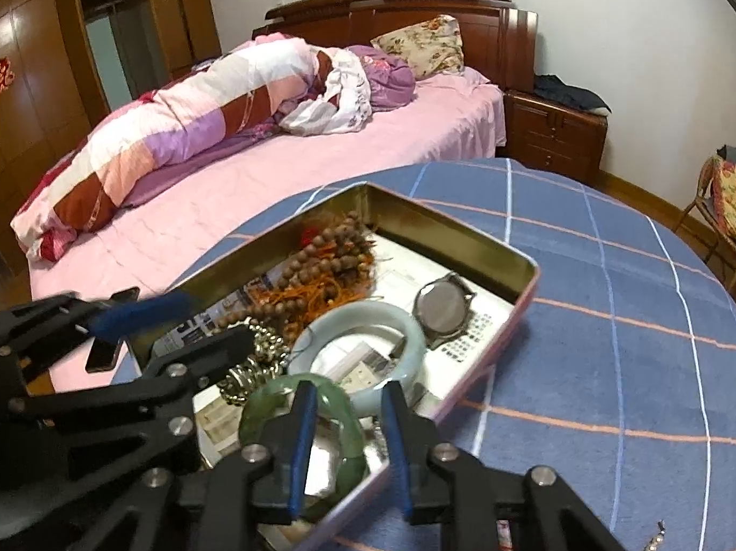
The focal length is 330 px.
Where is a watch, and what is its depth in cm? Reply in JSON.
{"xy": [443, 303], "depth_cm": 19.0}
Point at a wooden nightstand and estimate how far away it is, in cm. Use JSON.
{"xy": [550, 136], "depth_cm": 118.8}
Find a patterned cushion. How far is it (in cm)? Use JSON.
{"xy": [431, 47], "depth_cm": 118.6}
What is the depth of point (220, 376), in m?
0.12
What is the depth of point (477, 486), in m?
0.06
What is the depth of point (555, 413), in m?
0.15
